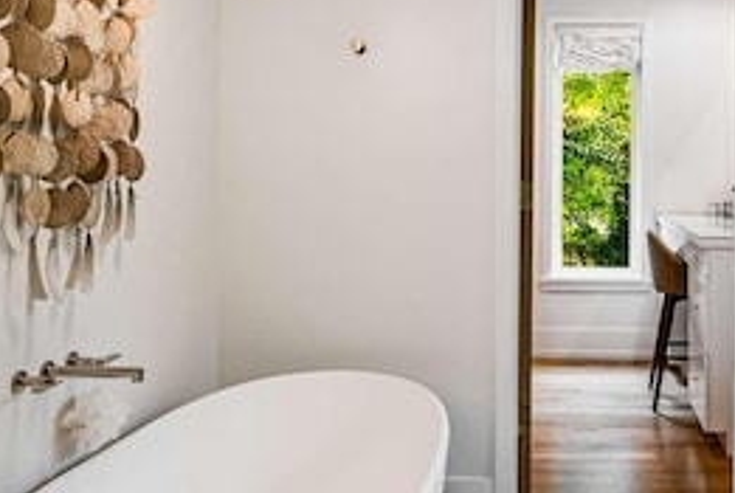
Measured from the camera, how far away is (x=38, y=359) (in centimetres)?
219

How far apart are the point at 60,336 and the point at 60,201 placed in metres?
0.33

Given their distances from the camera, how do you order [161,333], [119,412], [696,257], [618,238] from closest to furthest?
[119,412]
[161,333]
[696,257]
[618,238]

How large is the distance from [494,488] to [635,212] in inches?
113

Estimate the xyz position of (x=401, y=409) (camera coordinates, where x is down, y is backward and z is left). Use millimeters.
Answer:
(472, -2584, -115)

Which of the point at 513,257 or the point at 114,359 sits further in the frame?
the point at 513,257

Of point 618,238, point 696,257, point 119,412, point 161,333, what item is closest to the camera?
point 119,412

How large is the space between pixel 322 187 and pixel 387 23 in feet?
1.95

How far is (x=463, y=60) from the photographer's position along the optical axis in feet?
9.44

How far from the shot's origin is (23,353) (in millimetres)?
2140

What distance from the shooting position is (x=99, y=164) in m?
2.26

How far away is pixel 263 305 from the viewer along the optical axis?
10.2 ft

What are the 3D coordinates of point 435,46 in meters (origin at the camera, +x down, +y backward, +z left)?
(-0.68, -2.90, -0.24)

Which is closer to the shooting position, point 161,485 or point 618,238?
point 161,485

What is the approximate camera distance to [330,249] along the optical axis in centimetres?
304

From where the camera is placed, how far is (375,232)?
9.83ft

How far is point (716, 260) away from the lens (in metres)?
3.53

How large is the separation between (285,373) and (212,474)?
62 cm

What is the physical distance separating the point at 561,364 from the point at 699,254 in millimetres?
1687

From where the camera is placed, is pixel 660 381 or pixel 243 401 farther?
pixel 660 381

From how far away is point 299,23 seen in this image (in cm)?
300

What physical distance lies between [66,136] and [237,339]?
3.79 ft

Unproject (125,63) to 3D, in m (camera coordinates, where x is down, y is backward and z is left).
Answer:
(-0.47, -2.38, 0.59)
